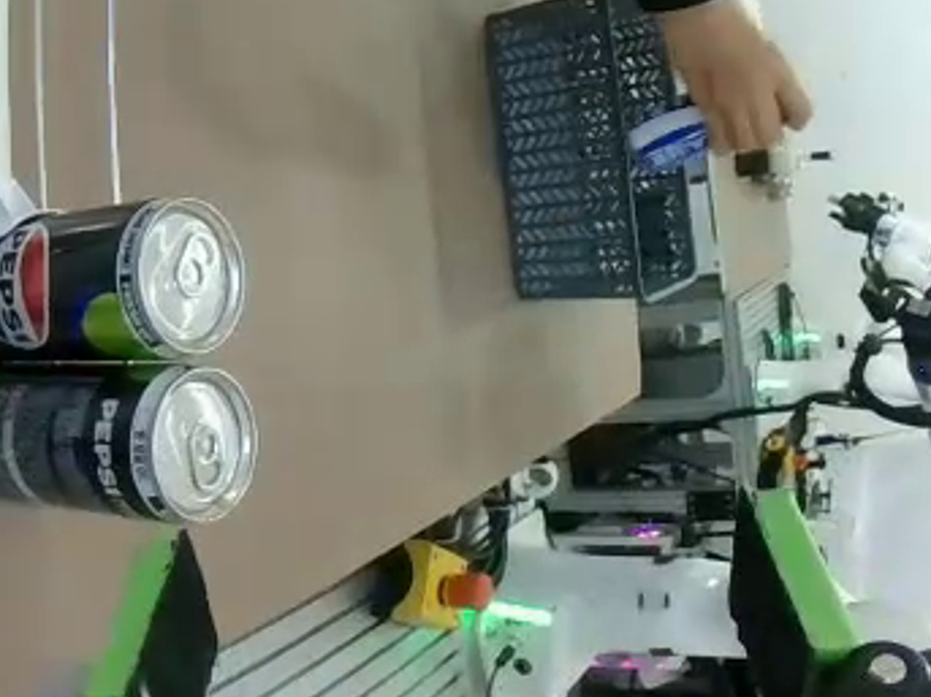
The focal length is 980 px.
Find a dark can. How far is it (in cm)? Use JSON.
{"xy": [134, 443], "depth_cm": 31.0}
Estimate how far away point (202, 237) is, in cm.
34.0
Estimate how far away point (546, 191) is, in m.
0.907
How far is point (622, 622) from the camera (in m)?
1.006
